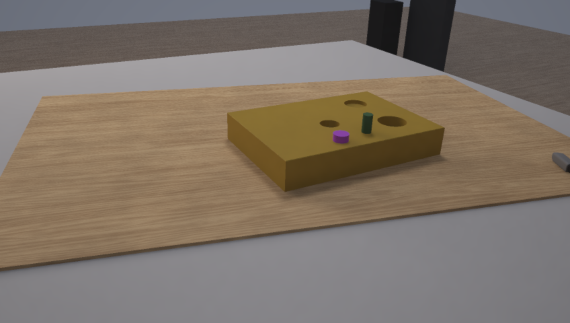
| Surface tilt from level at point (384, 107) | 0 degrees |
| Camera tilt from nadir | 64 degrees |
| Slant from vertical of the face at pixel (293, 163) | 1 degree |
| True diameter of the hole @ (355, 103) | 1 in |
